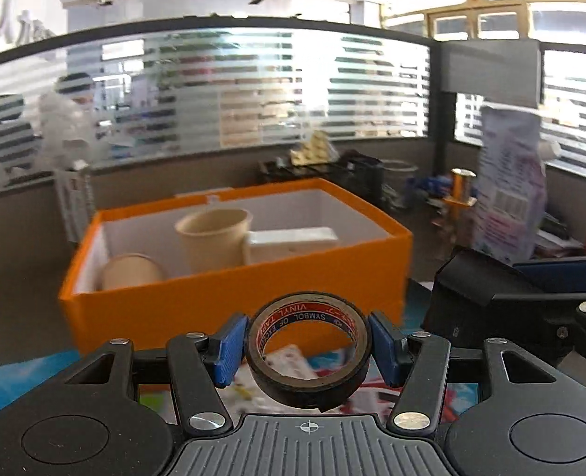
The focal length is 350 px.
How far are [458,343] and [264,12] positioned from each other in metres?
5.540

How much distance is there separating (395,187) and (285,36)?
0.327 m

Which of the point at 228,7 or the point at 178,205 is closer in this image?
the point at 178,205

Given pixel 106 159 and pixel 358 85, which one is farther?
pixel 358 85

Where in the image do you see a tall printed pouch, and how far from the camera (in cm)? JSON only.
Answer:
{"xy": [513, 188], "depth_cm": 32.1}

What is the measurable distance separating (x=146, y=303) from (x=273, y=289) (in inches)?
3.57

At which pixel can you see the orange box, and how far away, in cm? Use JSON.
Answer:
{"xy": [235, 291], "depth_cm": 24.1}

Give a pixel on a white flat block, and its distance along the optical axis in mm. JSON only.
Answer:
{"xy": [294, 241], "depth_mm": 314}

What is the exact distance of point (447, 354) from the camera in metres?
0.085

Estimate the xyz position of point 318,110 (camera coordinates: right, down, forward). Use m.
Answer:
(0.043, -0.220, 0.574)

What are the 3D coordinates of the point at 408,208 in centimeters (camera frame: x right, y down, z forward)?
(21.3, -5.5, 62.2)

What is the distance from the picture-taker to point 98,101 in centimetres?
43.0

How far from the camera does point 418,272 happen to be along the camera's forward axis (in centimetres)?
42.8

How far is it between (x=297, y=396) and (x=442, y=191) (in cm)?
55.6

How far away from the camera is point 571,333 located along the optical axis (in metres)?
0.096

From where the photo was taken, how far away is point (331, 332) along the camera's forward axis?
0.938 feet

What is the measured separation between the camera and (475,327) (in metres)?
0.144

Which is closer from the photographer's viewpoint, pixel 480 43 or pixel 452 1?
pixel 480 43

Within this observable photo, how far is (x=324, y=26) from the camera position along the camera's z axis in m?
0.516

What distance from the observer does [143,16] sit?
3.754 metres
